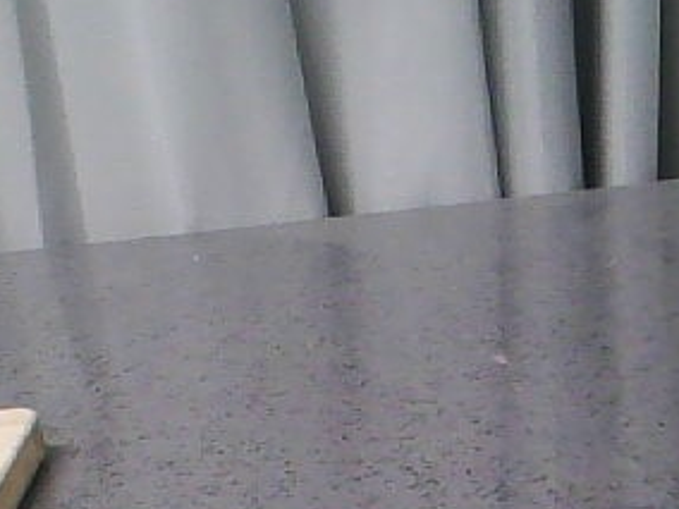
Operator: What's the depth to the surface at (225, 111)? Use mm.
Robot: roughly 731 mm
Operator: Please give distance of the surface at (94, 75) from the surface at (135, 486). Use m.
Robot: roughly 0.411 m
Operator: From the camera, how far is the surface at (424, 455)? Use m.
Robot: roughly 0.401 m
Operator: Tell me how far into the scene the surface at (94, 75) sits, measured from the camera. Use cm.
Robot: roughly 75.3 cm
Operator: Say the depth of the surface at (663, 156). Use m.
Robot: roughly 0.762 m
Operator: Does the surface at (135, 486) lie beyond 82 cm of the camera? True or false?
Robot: false
